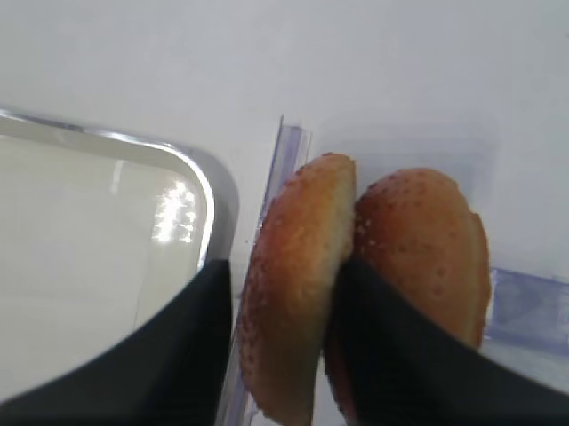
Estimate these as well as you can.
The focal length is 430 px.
the point at (449, 283) depth value: 5 inches.
sensor-to-point at (216, 66) distance: 8 inches.
the point at (412, 131) camera distance: 8 inches.
lens-to-point at (505, 195) distance: 8 inches.
direct distance the point at (216, 66)–the point at (385, 409): 7 inches.
spatial distance the point at (449, 283) to the point at (165, 38): 7 inches.
